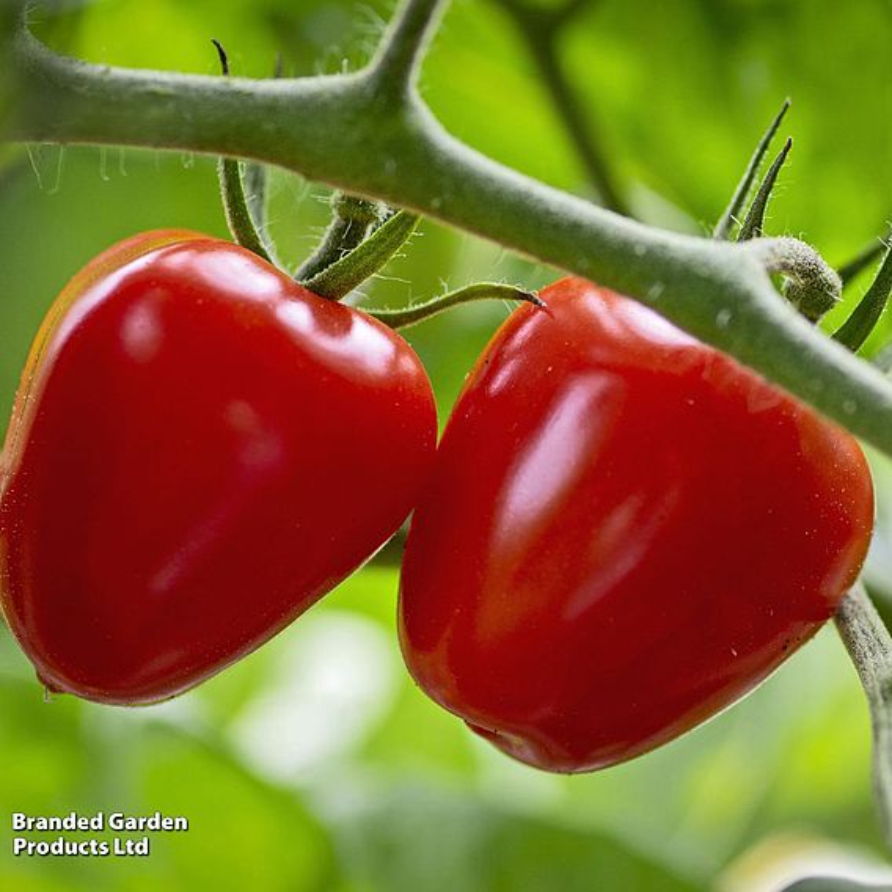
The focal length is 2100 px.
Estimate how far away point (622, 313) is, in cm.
16.6
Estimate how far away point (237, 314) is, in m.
0.158
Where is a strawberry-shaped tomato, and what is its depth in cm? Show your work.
Location: (622, 534)
Opposite edges: (453, 709), (764, 383)
Span in the image = sqrt((764 - 453)^2 + (709 - 383)^2) = 451 px
Real span: about 3.5 cm
Depth = focal length * real span / span in the image = 2100 * 3.5 / 451 = 16.3 cm
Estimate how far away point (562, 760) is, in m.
0.171
